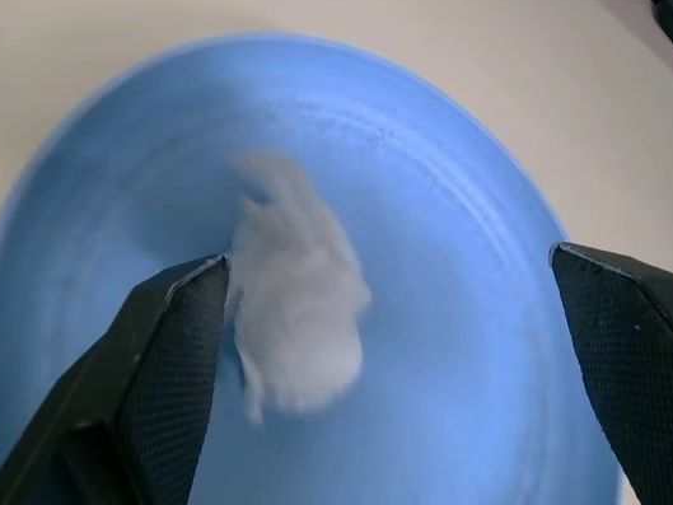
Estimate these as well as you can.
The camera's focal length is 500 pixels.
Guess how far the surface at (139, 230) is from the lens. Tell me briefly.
Looks like 0.142 metres.

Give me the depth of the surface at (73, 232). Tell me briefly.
0.128 metres.

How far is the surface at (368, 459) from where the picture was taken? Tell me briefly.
Approximately 0.150 metres.

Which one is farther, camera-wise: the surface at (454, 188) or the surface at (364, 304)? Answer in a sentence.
The surface at (454, 188) is further away.

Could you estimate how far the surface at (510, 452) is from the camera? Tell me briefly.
About 0.176 metres.

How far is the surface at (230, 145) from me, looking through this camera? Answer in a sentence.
The depth is 0.164 metres.

